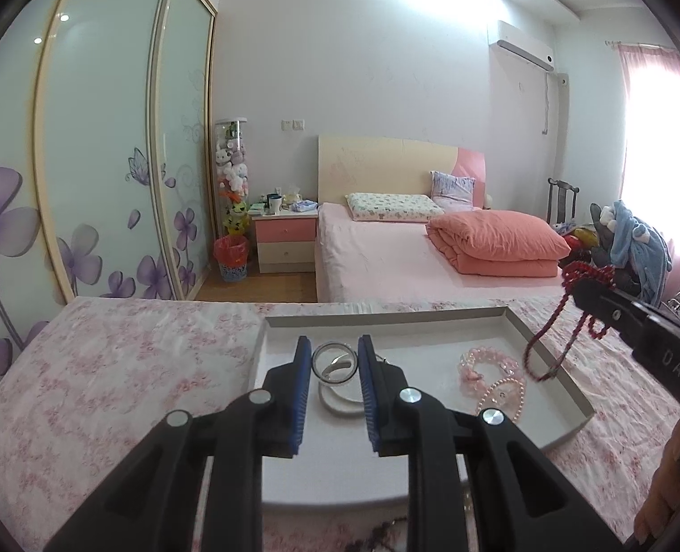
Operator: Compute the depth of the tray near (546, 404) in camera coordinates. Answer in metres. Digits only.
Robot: 0.21
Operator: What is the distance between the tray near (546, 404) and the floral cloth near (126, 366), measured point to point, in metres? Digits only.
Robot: 0.49
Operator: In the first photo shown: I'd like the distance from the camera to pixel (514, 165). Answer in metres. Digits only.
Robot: 2.21
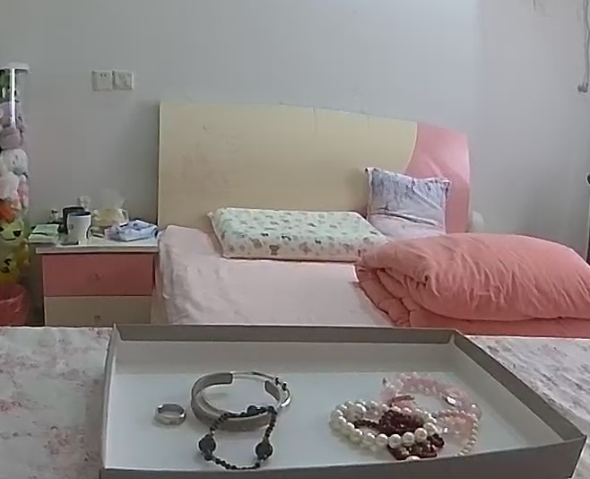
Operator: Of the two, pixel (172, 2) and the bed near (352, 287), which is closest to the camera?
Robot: bed near (352, 287)
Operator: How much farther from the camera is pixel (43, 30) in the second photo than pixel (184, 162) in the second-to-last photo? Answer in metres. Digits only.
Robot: 0.59
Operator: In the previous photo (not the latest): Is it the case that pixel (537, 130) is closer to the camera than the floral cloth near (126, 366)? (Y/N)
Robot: N.
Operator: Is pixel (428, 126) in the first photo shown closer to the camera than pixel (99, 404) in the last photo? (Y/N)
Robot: N.
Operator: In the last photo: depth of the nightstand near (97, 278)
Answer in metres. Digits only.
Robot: 2.02
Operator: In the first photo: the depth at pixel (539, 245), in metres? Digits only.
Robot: 1.10
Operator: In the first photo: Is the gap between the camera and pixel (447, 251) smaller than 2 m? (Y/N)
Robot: Y.
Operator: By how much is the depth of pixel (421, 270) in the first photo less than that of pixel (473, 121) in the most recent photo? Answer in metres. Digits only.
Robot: 1.54
